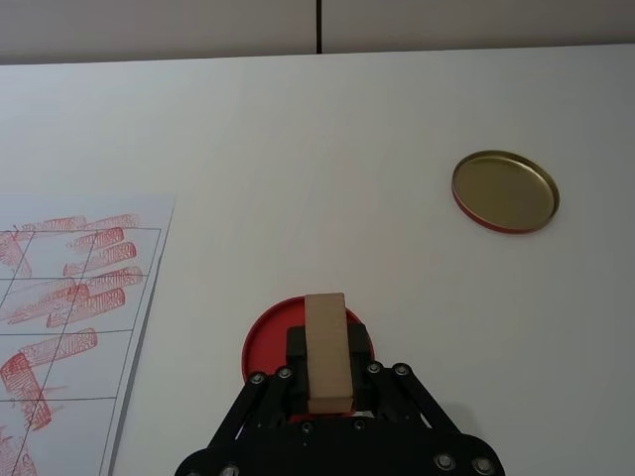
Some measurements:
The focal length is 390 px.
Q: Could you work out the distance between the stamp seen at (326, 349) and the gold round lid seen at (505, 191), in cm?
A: About 21.7 cm apart.
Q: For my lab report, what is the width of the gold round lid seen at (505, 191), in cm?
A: My estimate is 8.2 cm.
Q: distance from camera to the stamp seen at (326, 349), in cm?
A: Somewhere near 17.4 cm.
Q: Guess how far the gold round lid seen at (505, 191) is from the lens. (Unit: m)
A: Estimated at 0.310 m.
